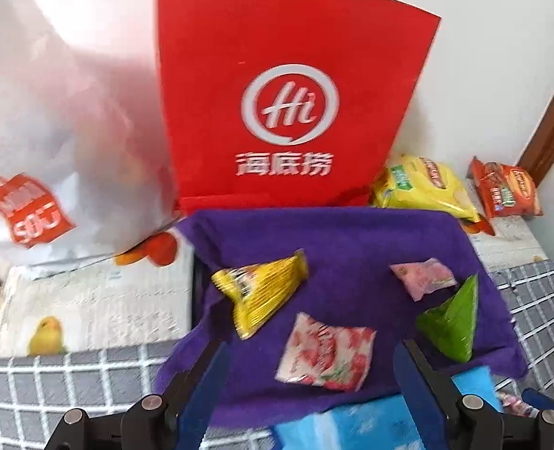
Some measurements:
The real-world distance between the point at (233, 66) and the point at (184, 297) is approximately 22.2 centimeters.
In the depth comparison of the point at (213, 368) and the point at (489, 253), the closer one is the point at (213, 368).
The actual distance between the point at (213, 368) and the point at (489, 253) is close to 43.5 centimeters.
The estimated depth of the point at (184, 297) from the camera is 28.3 centimeters.
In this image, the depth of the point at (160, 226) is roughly 33.4 centimeters.
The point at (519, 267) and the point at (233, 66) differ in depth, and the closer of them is the point at (233, 66).
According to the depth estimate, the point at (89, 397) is 19.4 centimeters from the camera.
